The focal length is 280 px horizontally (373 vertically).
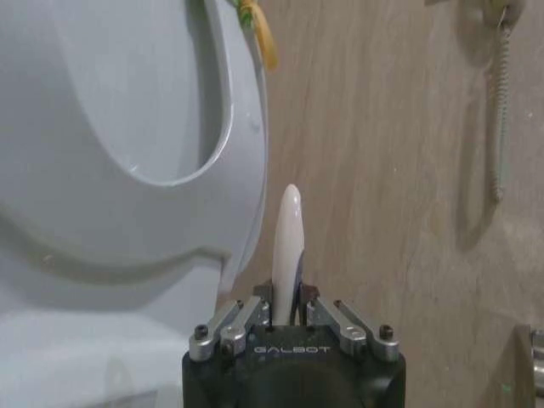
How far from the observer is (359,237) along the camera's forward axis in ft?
2.064

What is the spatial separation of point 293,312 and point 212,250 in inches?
8.14

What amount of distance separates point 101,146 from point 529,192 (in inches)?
26.35

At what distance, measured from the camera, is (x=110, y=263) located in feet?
0.916

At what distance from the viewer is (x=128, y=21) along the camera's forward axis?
33.6 centimetres

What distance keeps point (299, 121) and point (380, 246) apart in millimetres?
346

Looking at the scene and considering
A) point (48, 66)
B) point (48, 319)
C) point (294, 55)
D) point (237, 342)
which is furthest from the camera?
point (294, 55)

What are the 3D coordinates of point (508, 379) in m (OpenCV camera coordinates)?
(0.400, 0.224, 0.458)

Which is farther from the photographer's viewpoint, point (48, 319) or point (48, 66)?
point (48, 319)

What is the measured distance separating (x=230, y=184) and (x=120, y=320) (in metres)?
0.175

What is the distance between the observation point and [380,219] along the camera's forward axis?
61.4 cm

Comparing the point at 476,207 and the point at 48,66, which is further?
the point at 476,207

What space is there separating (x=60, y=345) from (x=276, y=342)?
8.95 inches

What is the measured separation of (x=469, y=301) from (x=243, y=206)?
1.461ft

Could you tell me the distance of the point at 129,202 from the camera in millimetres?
268

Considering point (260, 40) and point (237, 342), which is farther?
point (260, 40)

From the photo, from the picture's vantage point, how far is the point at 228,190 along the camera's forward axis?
0.366 metres

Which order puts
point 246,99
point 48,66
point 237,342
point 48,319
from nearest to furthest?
point 237,342 < point 48,66 < point 48,319 < point 246,99

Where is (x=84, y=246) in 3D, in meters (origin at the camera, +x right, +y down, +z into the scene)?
(-0.176, 0.029, 0.253)

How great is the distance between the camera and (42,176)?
0.213 meters

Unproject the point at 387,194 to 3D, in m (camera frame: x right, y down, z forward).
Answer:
(0.257, -0.018, 0.618)

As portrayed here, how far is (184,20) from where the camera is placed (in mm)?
409

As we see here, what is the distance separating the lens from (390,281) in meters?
0.578
